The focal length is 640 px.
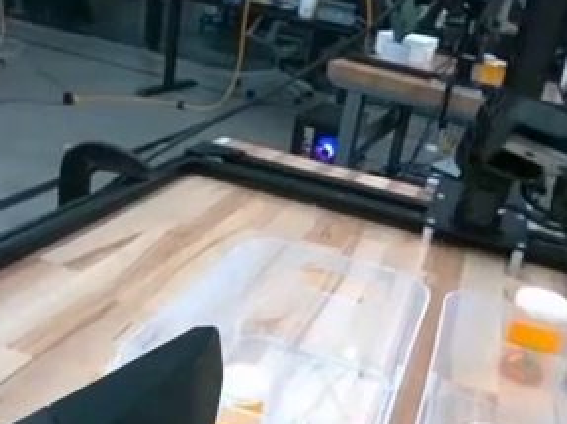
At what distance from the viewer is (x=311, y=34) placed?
367.7cm

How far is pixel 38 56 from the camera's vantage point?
15.457 ft

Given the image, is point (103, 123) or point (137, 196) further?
point (103, 123)

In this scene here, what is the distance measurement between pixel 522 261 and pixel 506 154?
412 millimetres

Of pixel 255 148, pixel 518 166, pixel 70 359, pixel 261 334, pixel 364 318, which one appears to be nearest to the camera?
pixel 518 166

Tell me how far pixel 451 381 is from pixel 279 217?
0.32 metres

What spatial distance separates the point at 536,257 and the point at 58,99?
3.95 metres

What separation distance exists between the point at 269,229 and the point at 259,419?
0.38 metres

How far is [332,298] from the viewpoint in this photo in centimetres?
57.2

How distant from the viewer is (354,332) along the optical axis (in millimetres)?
525

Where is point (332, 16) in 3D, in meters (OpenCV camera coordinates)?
(0.288, -1.098, 3.645)

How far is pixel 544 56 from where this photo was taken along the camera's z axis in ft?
2.07

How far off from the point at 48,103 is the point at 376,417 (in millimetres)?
4073

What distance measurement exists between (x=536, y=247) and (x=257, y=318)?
377 mm

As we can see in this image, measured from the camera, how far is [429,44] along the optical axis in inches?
85.59

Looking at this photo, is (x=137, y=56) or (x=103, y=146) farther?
(x=137, y=56)

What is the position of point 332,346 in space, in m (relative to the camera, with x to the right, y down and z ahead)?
(0.040, 0.106, 0.500)

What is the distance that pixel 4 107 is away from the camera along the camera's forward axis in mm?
3906

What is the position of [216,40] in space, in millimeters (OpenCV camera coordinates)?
(-450, -1187, 4572)

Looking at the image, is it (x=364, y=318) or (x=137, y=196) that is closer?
(x=364, y=318)

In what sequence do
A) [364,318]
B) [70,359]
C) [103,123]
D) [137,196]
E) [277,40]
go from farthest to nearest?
[277,40], [103,123], [137,196], [364,318], [70,359]

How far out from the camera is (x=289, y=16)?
3.67 m

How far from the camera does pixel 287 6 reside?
368.7cm
